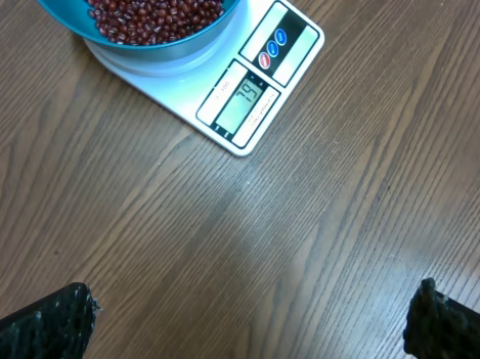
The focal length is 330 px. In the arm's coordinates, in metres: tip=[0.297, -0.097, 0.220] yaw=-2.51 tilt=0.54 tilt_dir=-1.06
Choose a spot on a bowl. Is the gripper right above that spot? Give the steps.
Bowl: pixel (160, 51)
Going straight down, the gripper lands at: (238, 238)
Error right in the picture ≈ -0.060 m
Error up in the picture ≈ 0.140 m
Picture right, in the arm's axes = (cos(yaw), sin(yaw)) = (cos(-2.51), sin(-2.51)) = (-0.807, -0.590)
Picture up, in the arm's axes = (-sin(yaw), cos(yaw)) = (0.590, -0.807)
Move = error right × picture right + error up × picture up = -0.060 × (-0.807, -0.590) + 0.140 × (0.590, -0.807) = (0.131, -0.078) m
New position = tip + move = (0.297, -0.097) + (0.131, -0.078) = (0.428, -0.175) m
Length of the move = √(0.131² + (-0.078)²) = 0.152 m
Lined up (within 0.02 m)? 0.152 ≥ 0.02, so no
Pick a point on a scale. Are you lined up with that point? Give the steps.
Scale: pixel (224, 87)
Going straight down, the gripper lands at: (238, 238)
Error right in the picture ≈ -0.015 m
Error up in the picture ≈ 0.142 m
Picture right, in the arm's axes = (cos(yaw), sin(yaw)) = (cos(-2.51), sin(-2.51)) = (-0.807, -0.590)
Picture up, in the arm's axes = (-sin(yaw), cos(yaw)) = (0.590, -0.807)
Move = error right × picture right + error up × picture up = -0.015 × (-0.807, -0.590) + 0.142 × (0.590, -0.807) = (0.096, -0.106) m
New position = tip + move = (0.297, -0.097) + (0.096, -0.106) = (0.393, -0.203) m
Length of the move = √(0.096² + (-0.106)²) = 0.143 m
Lined up (within 0.02 m)? 0.143 ≥ 0.02, so no
